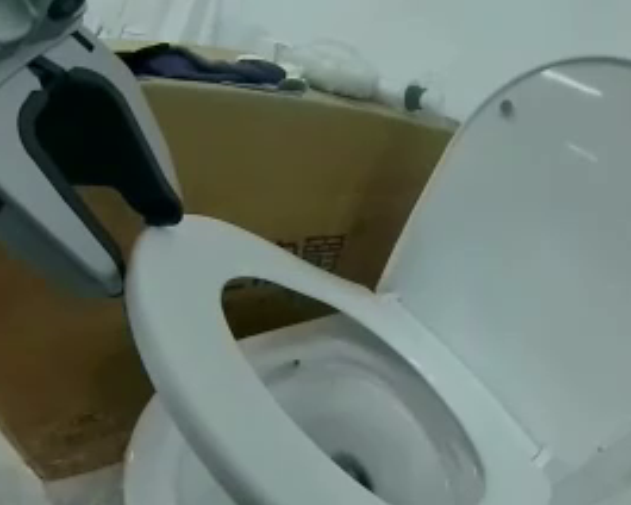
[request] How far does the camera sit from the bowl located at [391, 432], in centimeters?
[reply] Maybe 46.8 cm.
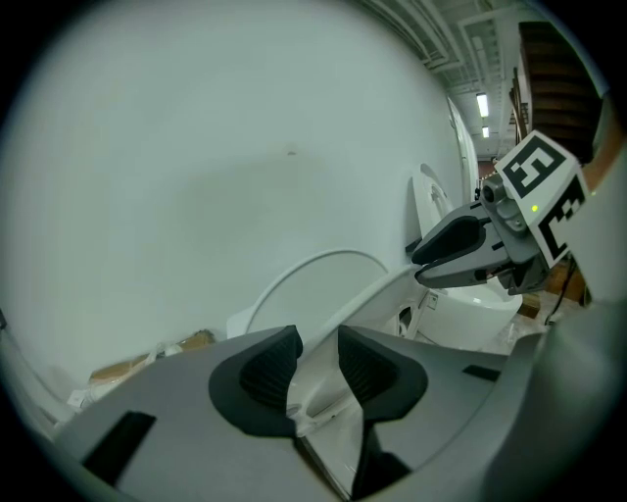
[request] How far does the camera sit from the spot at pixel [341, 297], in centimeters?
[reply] Maybe 24.8 cm.
